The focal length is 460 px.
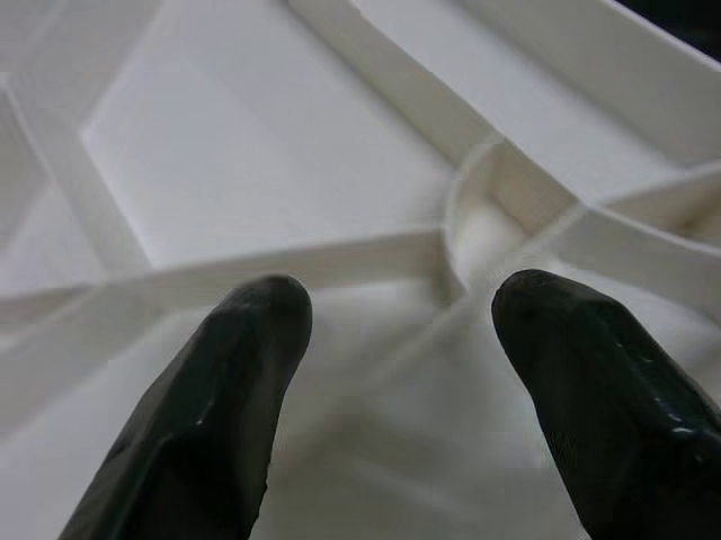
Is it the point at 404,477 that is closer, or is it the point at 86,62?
the point at 404,477

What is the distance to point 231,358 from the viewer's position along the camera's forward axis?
64 millimetres

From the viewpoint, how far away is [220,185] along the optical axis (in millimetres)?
152

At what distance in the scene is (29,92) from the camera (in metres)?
0.18

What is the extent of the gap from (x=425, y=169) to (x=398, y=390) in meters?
0.07

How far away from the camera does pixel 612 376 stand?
0.06 m

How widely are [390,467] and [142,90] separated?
165 mm

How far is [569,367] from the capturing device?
0.07m

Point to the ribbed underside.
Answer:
(372, 225)

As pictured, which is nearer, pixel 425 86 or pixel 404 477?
pixel 404 477

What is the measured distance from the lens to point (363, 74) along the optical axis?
15.8 cm

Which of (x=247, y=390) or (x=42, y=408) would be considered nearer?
(x=247, y=390)

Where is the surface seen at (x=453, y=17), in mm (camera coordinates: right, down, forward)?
(30, -86, 155)

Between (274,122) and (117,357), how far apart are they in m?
0.09

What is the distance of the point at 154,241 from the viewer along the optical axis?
5.80 inches

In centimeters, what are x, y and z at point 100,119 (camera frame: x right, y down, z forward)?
(-10.4, -5.8, 17.6)

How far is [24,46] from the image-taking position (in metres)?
0.18

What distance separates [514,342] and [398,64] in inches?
3.88
